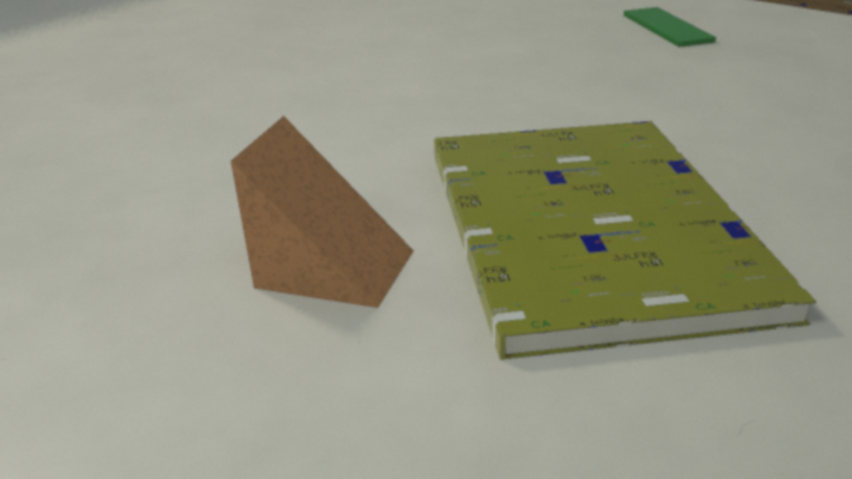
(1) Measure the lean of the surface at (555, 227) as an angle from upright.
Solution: approx. 90 deg
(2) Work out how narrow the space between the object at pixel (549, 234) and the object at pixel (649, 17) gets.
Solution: approx. 17 cm
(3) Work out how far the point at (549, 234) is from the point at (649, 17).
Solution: approx. 36 cm
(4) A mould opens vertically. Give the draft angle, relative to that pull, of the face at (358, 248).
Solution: approx. 44 deg
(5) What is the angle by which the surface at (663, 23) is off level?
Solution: approx. 1 deg
